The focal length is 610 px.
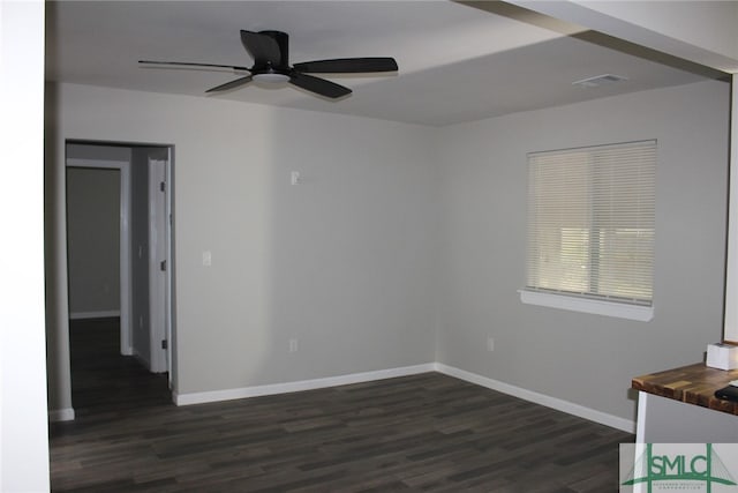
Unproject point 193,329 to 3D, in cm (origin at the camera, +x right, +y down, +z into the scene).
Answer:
(-146, 69, 502)

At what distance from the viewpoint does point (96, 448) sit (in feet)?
13.4

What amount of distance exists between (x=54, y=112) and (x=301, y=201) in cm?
207

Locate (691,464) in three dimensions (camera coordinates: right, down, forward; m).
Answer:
(1.31, 0.88, 2.46)

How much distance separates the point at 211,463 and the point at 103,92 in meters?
2.84

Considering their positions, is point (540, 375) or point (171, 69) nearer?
point (171, 69)

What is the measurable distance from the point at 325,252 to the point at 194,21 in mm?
2915

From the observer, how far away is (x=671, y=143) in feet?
13.9

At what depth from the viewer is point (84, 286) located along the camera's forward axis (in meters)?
9.73

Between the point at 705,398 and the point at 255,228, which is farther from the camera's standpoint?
the point at 255,228

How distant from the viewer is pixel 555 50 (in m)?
3.39

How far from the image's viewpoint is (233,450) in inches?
159

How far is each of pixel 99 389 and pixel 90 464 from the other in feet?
6.15

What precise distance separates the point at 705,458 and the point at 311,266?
372cm

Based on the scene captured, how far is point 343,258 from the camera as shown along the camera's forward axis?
5.73 metres

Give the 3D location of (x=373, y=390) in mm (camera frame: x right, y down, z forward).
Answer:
(37, 1318, 5543)

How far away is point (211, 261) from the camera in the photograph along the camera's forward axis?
5.09 metres

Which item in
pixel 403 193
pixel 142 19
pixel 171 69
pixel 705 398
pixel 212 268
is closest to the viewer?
pixel 705 398

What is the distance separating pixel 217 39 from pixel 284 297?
8.64ft

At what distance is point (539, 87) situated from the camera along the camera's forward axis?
4.30 metres

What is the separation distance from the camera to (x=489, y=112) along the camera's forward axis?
5.33 meters

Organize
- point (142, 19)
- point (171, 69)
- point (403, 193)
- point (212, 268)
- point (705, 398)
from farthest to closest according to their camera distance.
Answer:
point (403, 193)
point (212, 268)
point (171, 69)
point (142, 19)
point (705, 398)

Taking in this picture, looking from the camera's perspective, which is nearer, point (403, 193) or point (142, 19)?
point (142, 19)
